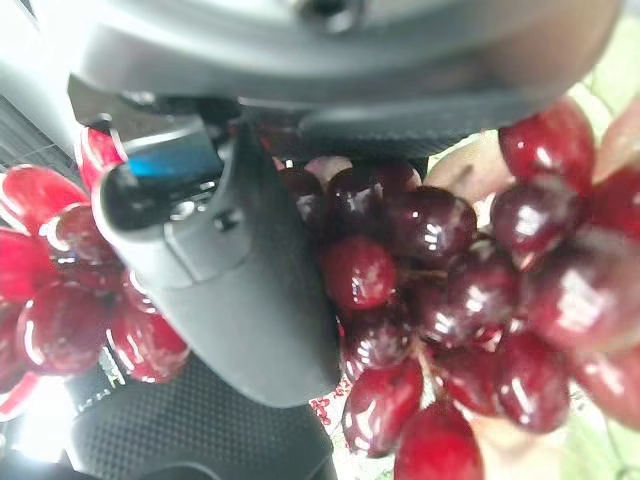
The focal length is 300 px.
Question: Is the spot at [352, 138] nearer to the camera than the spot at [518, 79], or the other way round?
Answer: Going with the spot at [518, 79].

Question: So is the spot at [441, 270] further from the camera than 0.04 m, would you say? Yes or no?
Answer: yes

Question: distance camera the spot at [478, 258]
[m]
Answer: I'd say 0.079 m.

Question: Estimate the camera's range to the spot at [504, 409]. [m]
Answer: Depth: 0.084 m.

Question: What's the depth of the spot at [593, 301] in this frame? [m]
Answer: 0.065 m, roughly.

